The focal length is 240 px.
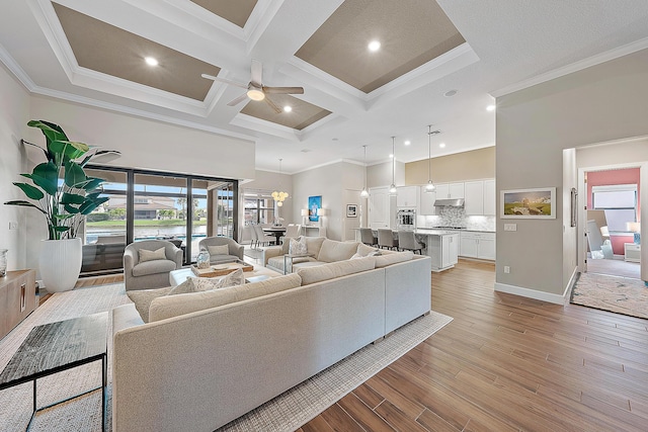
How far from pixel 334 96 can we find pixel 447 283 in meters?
3.94

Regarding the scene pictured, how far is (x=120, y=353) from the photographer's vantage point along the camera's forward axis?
3.74 ft

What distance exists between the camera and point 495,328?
283 cm

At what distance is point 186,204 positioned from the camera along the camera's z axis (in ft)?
19.3

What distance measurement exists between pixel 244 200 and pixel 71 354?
8.77 m

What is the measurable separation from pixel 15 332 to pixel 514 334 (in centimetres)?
545

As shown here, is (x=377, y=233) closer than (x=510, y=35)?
No

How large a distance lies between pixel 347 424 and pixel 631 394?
7.10 ft

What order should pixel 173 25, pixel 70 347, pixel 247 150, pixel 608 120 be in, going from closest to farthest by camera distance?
1. pixel 70 347
2. pixel 173 25
3. pixel 608 120
4. pixel 247 150

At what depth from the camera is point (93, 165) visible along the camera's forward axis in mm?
4684

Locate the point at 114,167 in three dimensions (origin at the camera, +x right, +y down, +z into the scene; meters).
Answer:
(-4.22, -0.98, 4.93)

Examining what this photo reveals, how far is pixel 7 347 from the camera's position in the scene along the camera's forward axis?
236cm

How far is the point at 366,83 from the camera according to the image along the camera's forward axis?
4.06 m

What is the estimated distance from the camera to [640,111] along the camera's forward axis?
9.75 feet

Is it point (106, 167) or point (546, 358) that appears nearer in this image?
point (546, 358)

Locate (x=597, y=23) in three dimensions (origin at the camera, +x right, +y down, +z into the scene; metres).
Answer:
(2.90, -2.04, 2.59)

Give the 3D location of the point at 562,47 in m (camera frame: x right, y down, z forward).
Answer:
(2.85, -2.02, 2.92)

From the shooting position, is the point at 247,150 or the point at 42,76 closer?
the point at 42,76

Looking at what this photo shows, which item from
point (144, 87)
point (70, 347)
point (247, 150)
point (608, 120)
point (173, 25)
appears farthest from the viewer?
point (247, 150)

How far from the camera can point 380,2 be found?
98.8 inches

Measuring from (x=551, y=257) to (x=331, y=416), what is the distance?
3.95 metres

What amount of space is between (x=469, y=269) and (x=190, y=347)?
6078 mm

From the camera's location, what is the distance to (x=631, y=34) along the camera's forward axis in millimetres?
2752
